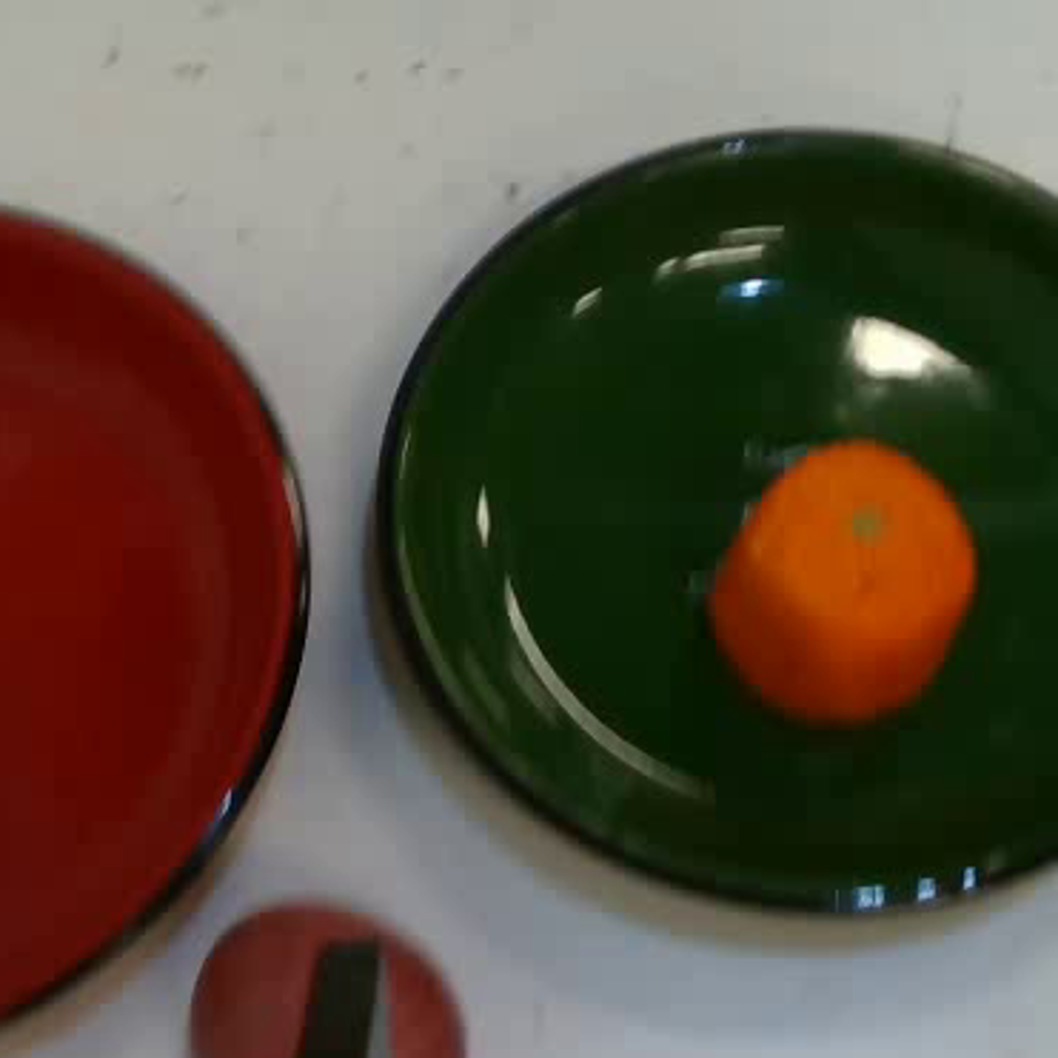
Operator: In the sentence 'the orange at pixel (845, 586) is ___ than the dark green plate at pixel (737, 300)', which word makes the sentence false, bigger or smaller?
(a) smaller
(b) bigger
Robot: (b)
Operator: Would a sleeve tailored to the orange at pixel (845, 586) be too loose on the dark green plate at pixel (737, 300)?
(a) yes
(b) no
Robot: (b)
